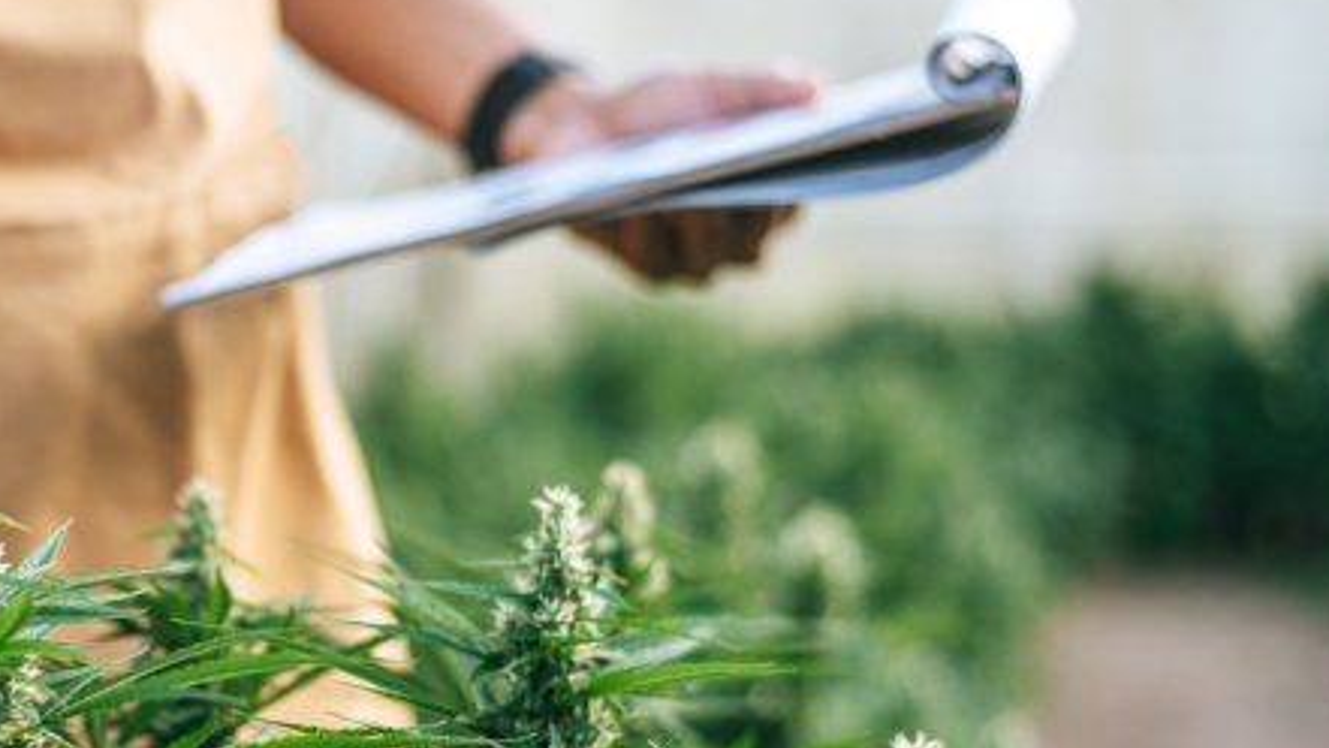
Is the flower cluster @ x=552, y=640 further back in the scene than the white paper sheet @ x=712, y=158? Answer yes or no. No.
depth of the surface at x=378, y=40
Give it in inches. I'd say 64.1 in.
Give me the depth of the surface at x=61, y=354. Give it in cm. Its depth is about 129.8 cm.
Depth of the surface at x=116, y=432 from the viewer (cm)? I'd estimate 132.7 cm.
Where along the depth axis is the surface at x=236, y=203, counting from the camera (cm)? The surface at x=236, y=203 sits about 137.5 cm away.
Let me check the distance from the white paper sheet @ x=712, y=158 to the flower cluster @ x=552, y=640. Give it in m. 0.333 m
